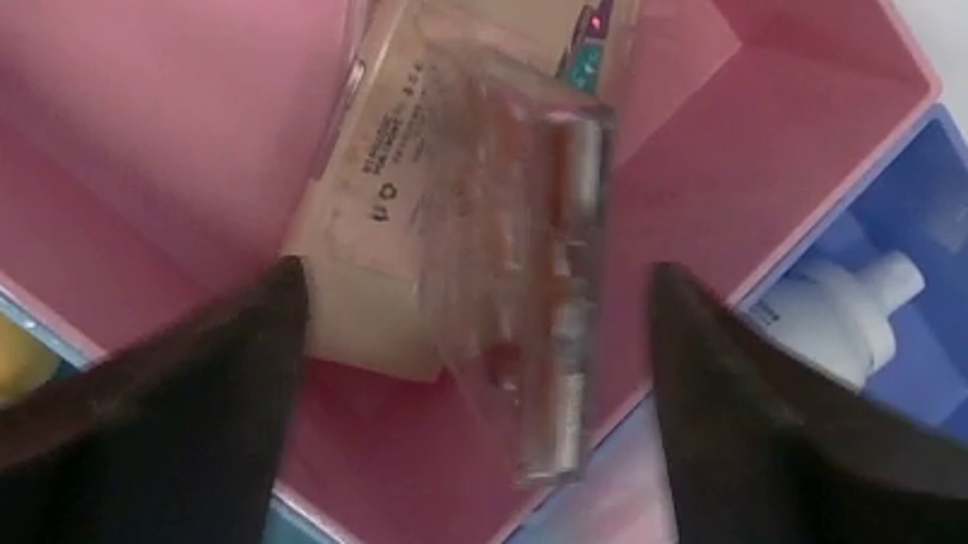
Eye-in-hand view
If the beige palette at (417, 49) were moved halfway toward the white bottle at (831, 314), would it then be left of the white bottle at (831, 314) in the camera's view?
yes
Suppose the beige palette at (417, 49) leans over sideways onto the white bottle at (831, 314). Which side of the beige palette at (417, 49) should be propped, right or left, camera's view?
right
